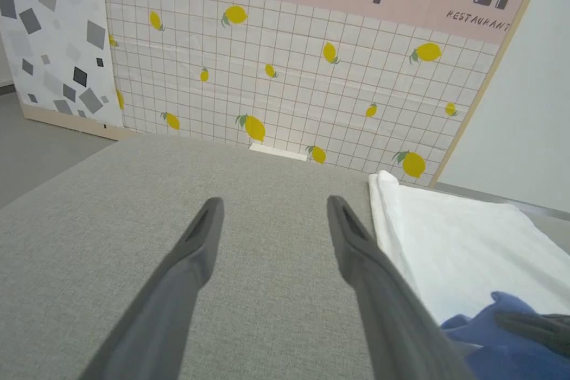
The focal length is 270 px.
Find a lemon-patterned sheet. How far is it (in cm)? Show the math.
Position in the image: (340, 87)
Edges: (111, 47), (465, 114)
Span in the image = √((465 − 111)² + (114 − 47)²) = 360 px
Actual span ≈ 124.9 cm
Distance from the camera = focal length × actual span ÷ span in the image = 270 × 124.9 ÷ 360 = 93.7 cm
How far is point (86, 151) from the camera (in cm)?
111.1
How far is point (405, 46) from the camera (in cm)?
77.1
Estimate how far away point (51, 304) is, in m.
0.218
